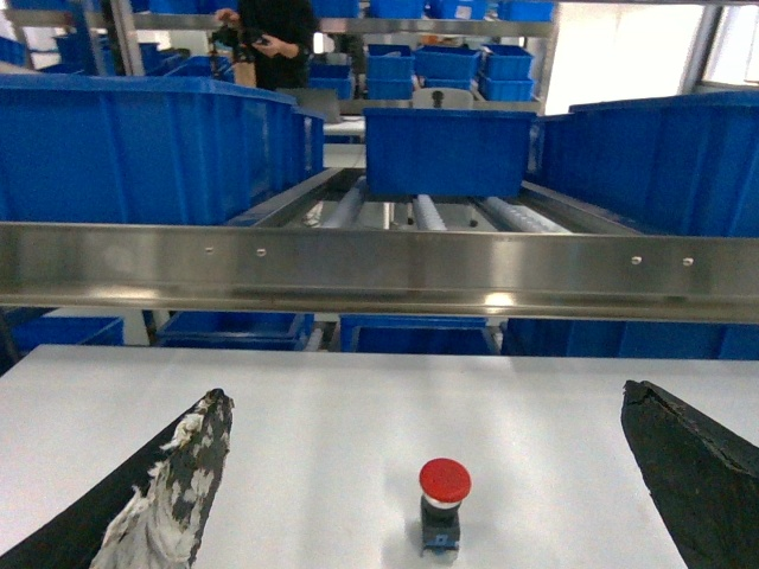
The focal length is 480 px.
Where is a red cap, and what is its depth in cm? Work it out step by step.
Pixel: (444, 479)
Endpoints: (420, 472), (469, 488)
Span in the image = √((469 − 420)² + (488 − 472)²) = 52 px
True span ≈ 3.7 cm
Distance = focal length × true span / span in the image = 480 × 3.7 / 52 = 34.2 cm
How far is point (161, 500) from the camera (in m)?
0.074
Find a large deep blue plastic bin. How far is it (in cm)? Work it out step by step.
Pixel: (422, 151)
Endpoints: (367, 150), (527, 154)
Span in the image = √((527 − 367)² + (154 − 150)²) = 160 px
True span ≈ 32.5 cm
Distance = focal length × true span / span in the image = 480 × 32.5 / 160 = 97.5 cm
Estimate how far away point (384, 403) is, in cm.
53.1
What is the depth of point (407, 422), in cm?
50.5
